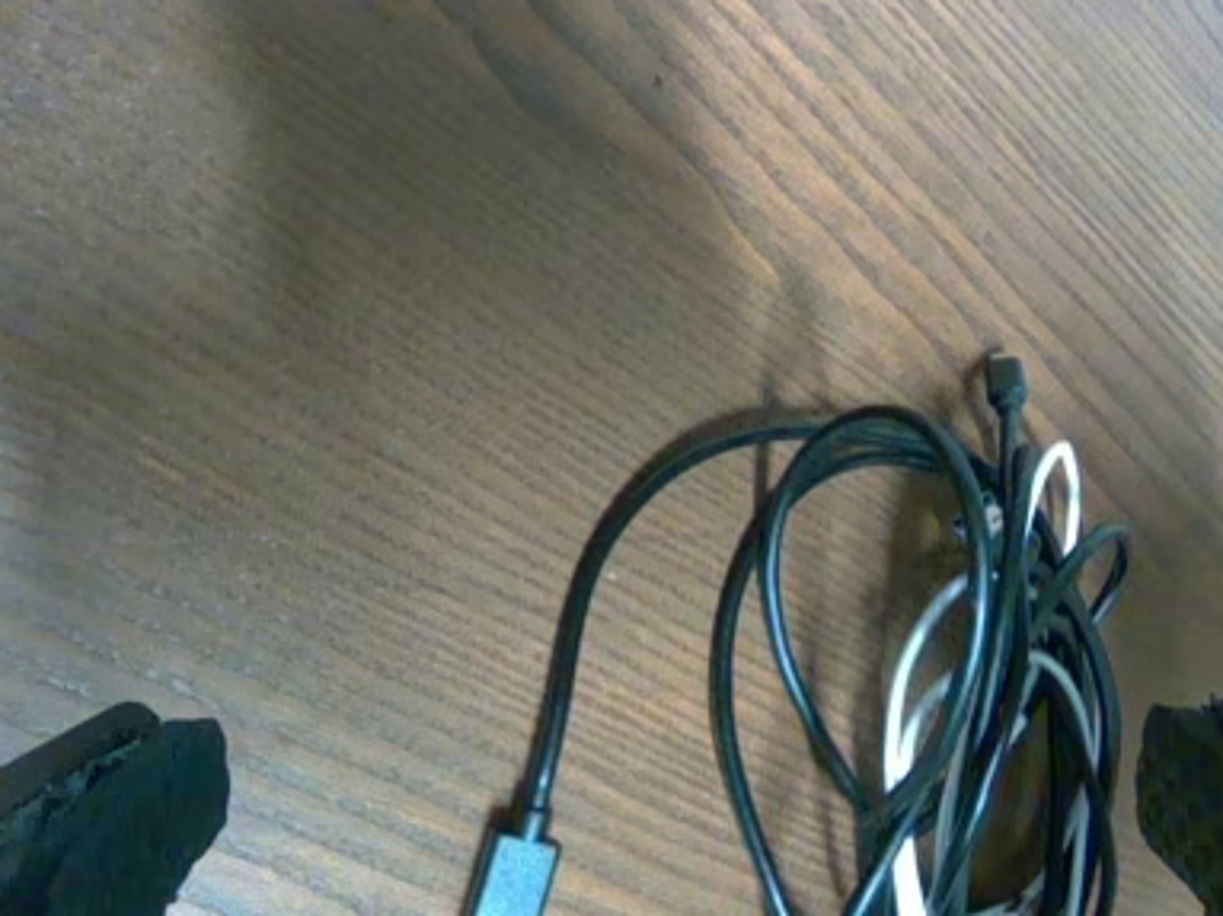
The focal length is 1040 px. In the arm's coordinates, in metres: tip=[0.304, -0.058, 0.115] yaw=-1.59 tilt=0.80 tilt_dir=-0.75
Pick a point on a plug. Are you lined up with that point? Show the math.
Plug: at (518, 872)
Going straight down, the gripper lands at: (310, 628)
Error right in the picture: about 0.044 m
Error up in the picture: about -0.052 m
Picture right, in the arm's axes = (cos(yaw), sin(yaw)) = (cos(-1.59), sin(-1.59)) = (-0.019, -1.000)
Picture up, in the arm's axes = (-sin(yaw), cos(yaw)) = (1.000, -0.019)
Move = error right * picture right + error up * picture up = 0.044 * (-0.019, -1.000) + (-0.052) * (1.000, -0.019) = (-0.053, -0.043) m
Goal = tip + move = (0.304, -0.058) + (-0.053, -0.043) = (0.251, -0.101) m
Distance to move = sqrt((-0.053)^2 + (-0.043)^2) = 0.068 m
Lined up (within 0.02 m)? 0.068 >= 0.02, so no
